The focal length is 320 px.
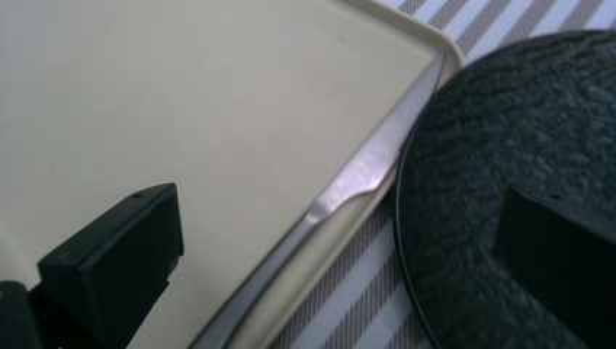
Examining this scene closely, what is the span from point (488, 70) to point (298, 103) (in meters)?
0.107

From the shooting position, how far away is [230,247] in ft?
0.562

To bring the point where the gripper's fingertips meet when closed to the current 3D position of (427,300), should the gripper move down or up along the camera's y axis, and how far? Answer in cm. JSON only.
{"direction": "down", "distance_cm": 4.7}

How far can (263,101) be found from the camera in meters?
0.200

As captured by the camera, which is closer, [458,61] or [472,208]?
[472,208]

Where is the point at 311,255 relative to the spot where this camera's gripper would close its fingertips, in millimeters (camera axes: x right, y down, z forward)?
(-7, 36, 53)

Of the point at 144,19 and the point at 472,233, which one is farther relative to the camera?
the point at 144,19

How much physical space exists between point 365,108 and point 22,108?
0.235 m

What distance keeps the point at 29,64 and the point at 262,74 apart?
17.8 cm

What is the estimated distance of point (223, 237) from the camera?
174 millimetres

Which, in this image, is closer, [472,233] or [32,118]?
[472,233]

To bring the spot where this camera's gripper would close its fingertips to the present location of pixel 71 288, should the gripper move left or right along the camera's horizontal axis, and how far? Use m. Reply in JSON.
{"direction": "left", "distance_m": 0.051}

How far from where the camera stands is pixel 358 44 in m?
0.206

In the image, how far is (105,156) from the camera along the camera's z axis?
0.653 ft

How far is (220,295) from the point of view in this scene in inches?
6.44

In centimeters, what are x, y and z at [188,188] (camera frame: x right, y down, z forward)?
(-7.0, 0.8, 18.6)

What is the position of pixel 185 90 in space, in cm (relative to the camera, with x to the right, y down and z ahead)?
(-8.1, -5.5, 20.9)

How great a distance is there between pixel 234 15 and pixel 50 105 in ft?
0.469

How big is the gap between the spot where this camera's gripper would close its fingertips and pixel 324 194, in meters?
0.063

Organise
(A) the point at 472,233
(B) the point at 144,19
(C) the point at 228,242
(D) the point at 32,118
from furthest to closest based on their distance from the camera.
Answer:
1. (B) the point at 144,19
2. (D) the point at 32,118
3. (C) the point at 228,242
4. (A) the point at 472,233

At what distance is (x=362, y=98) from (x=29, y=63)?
245 millimetres

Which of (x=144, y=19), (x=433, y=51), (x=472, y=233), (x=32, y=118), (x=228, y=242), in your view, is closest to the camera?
(x=472, y=233)

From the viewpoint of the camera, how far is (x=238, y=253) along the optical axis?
17.0cm

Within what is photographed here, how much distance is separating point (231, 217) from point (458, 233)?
0.117 metres

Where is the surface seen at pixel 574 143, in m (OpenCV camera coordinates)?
(0.134, -0.015, 0.157)

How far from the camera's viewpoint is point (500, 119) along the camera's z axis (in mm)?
163

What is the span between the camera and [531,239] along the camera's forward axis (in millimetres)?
77
